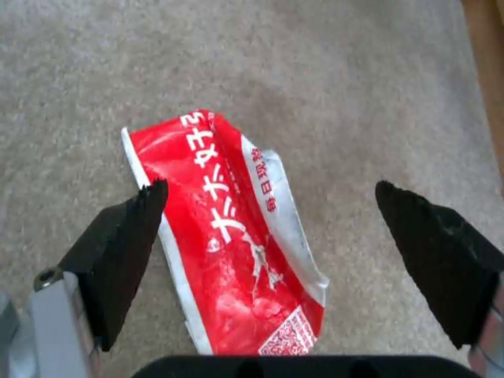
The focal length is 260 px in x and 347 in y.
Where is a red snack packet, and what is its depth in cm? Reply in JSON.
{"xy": [230, 225], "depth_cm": 18.2}
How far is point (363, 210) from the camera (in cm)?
27.8
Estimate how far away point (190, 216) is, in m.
0.174
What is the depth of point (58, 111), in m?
0.166
